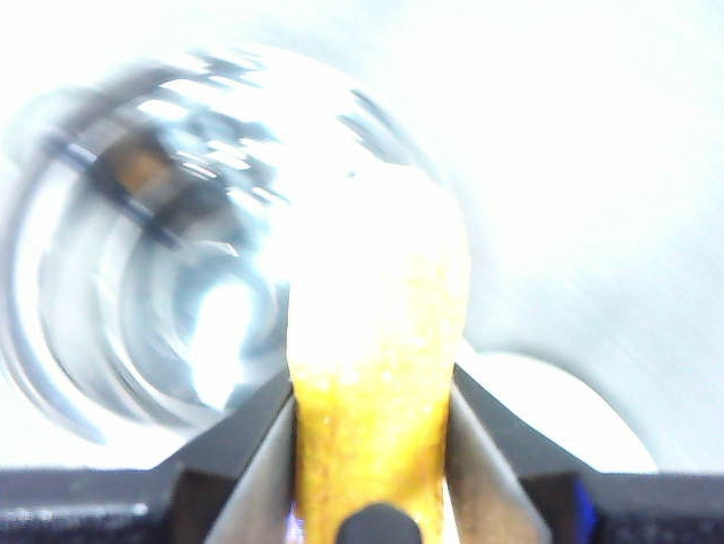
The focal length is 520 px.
Query: Please tell me the depth of pixel <348, 496> as seen from the camera.
A: 4.9 centimetres
B: 9.8 centimetres
Result: B
Query: Do you think pixel <438, 365> or pixel <279, 308> is closer to the camera?
A: pixel <438, 365>
B: pixel <279, 308>
Result: A
Query: More than 20 centimetres between the camera and pixel <547, 114>?
A: No
B: Yes
Result: B
